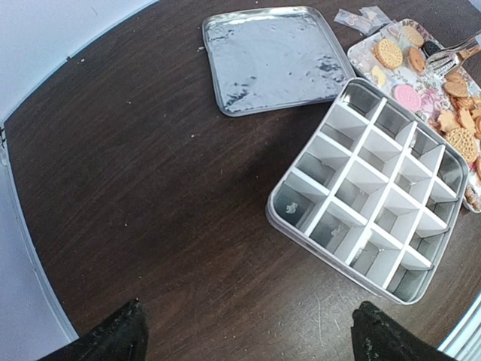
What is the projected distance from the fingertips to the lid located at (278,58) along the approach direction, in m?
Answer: 0.294 m.
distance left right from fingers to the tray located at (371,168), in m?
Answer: 0.116 m right, approximately.
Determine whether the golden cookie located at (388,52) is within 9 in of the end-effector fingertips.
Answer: No.
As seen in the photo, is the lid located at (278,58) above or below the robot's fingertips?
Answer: The lid located at (278,58) appears above the robot's fingertips in the photo.
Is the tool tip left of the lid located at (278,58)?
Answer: Yes.
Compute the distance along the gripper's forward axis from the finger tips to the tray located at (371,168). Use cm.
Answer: The tray located at (371,168) is 14.8 cm ahead.
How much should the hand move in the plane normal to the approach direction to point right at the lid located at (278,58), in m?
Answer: It's 0.038 m right and 0.119 m up.
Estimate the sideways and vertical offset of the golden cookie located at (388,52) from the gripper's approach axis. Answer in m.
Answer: Move 0.200 m right and 0.146 m up.
